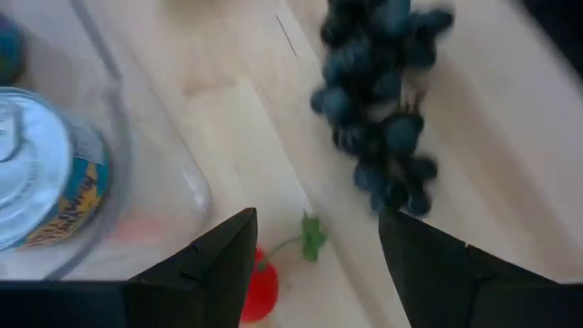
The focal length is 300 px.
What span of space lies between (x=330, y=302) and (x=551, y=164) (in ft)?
0.510

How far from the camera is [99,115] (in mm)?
190

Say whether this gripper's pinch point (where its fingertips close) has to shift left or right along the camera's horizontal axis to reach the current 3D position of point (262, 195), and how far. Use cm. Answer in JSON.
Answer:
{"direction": "left", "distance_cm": 2.9}

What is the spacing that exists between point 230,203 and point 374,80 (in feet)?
0.344

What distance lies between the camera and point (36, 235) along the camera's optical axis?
0.479 ft

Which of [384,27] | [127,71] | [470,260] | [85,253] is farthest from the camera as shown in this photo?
[127,71]

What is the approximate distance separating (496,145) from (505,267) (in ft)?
0.471

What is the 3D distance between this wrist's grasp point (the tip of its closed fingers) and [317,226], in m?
0.063

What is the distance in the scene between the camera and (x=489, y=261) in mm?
67

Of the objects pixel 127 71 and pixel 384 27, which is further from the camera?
pixel 127 71

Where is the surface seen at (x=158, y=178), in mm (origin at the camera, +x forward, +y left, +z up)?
(180, 83, -7)

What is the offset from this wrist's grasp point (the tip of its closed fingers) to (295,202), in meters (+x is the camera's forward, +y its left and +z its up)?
(0.065, 0.009, -0.002)

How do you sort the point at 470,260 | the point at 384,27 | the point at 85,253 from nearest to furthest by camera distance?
1. the point at 470,260
2. the point at 384,27
3. the point at 85,253

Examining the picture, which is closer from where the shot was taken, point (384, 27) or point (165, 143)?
point (384, 27)

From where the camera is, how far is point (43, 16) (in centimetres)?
20.8

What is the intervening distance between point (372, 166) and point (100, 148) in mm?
161

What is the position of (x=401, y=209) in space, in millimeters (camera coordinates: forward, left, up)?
(157, -57, -23)

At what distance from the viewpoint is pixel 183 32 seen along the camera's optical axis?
203 millimetres

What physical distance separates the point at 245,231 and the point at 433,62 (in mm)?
152

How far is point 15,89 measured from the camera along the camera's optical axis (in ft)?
0.515

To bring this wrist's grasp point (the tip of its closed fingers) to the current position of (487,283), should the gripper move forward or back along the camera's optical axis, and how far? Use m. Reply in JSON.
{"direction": "back", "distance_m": 0.052}

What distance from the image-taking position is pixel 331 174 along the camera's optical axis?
17.8cm

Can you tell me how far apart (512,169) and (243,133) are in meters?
0.165

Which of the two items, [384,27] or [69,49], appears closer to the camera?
[384,27]

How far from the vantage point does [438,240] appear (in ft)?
0.254

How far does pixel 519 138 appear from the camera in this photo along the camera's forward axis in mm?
179

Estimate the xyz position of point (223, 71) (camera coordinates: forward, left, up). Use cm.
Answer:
(19.5, 4.7, 6.3)
